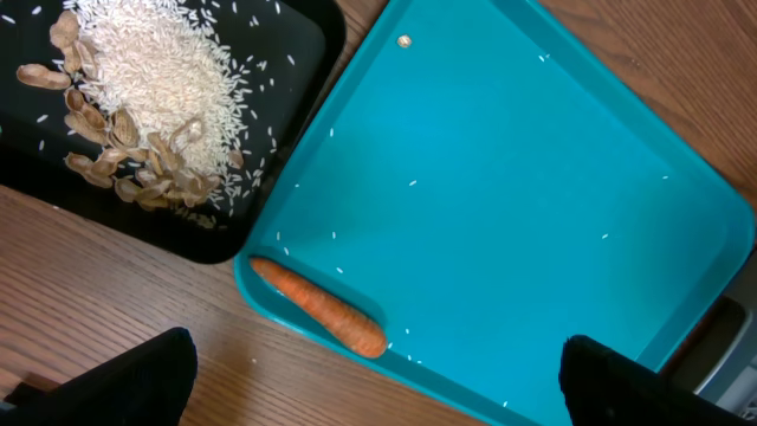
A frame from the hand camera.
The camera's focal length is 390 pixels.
In which horizontal direction must the tray near (x=495, y=205) be translated to be centred in the frame?
left
What lateral direction should the gripper take to retreat from the carrot?
right
Which way, up or down in the image, would the carrot have to slide to end up at the tray near (x=495, y=205)?
up
